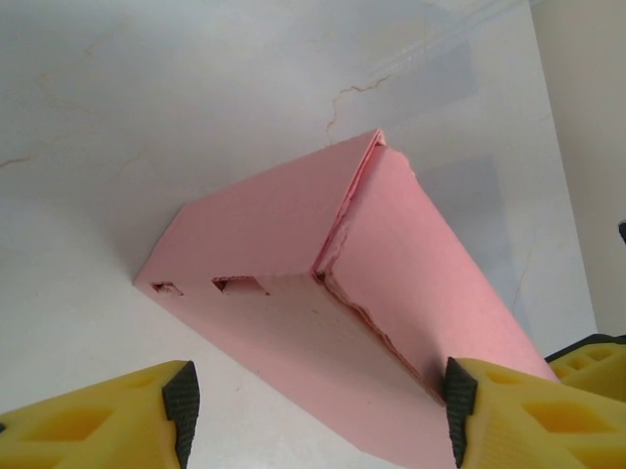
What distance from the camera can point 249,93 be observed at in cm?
19.6

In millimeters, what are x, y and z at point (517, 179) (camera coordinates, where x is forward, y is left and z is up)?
(429, -222, 60)

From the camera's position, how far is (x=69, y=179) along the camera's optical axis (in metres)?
0.136

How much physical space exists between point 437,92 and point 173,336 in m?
0.287

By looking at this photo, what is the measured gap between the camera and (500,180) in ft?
1.299

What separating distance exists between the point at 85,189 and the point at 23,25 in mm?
58

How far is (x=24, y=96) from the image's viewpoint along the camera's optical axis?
0.130 m

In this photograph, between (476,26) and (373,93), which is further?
(476,26)

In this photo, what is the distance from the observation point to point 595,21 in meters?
0.568

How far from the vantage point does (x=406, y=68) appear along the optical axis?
302mm

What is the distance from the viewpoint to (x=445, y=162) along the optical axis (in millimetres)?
323

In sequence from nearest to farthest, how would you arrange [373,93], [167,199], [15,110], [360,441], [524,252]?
1. [15,110]
2. [167,199]
3. [360,441]
4. [373,93]
5. [524,252]

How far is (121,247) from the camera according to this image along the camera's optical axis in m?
0.144

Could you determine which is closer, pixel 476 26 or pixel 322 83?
pixel 322 83

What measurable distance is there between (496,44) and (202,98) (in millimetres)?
403

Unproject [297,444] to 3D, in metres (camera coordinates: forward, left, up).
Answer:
(0.184, 0.007, -0.097)

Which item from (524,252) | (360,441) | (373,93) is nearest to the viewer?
(360,441)

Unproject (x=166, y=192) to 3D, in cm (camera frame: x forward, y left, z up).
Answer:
(15.9, 5.9, 1.7)

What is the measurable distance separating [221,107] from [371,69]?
0.132 meters

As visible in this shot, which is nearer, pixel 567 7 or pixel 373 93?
pixel 373 93

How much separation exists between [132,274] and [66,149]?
4.9 centimetres

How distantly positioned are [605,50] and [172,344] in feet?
2.294

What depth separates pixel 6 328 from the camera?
0.119 meters
